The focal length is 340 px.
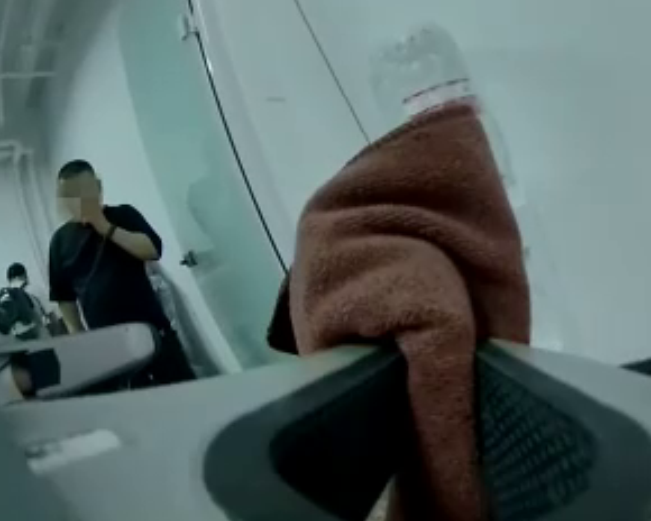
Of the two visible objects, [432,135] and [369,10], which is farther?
[369,10]

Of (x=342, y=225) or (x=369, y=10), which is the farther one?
(x=369, y=10)

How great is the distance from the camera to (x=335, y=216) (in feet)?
0.36

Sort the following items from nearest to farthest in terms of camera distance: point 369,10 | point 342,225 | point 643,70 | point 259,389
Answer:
1. point 259,389
2. point 342,225
3. point 643,70
4. point 369,10

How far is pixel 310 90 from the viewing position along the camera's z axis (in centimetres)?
112.6

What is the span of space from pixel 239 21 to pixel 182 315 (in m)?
1.55

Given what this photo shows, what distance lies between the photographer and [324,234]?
11.2cm

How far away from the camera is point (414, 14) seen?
0.80 m

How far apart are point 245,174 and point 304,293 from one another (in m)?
1.01

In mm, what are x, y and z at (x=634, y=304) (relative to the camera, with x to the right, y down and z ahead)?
(892, 191, 762)

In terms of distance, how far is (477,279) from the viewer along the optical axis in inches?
4.00

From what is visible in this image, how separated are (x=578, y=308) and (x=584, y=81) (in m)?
0.70

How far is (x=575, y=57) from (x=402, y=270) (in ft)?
3.01

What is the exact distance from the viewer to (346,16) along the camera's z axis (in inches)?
36.64

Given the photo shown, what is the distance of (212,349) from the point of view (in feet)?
6.82

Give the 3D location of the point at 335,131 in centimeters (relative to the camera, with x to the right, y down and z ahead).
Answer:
(1.9, -43.7, 113.1)

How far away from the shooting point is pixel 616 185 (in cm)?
66.4

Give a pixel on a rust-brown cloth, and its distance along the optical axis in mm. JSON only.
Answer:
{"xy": [407, 232], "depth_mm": 103}
